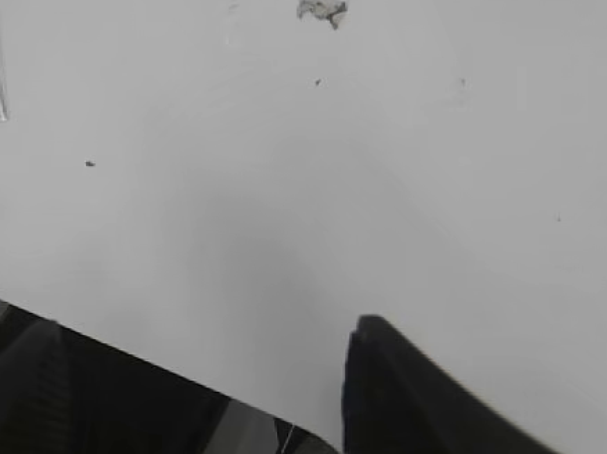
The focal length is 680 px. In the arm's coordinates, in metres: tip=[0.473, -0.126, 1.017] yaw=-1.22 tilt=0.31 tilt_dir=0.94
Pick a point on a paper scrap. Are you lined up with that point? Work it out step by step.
Paper scrap: at (320, 10)
Going straight down, the gripper lands at: (272, 169)
Gap right in the picture ≈ 0.023 m
Gap up in the picture ≈ 0.079 m
Picture right, in the arm's axes = (cos(yaw), sin(yaw)) = (cos(-1.22), sin(-1.22)) = (0.344, -0.939)
Picture up, in the arm's axes = (-sin(yaw), cos(yaw)) = (0.939, 0.344)
Move = gap right × picture right + gap up × picture up = 0.023 × (0.344, -0.939) + 0.079 × (0.939, 0.344) = (0.082, 0.006) m
Goal = tip + move = (0.473, -0.126) + (0.082, 0.006) = (0.555, -0.120) m
Distance to move = √(0.082² + 0.006²) = 0.082 m
Lined up (within 0.02 m)? 0.082 ≥ 0.02, so no
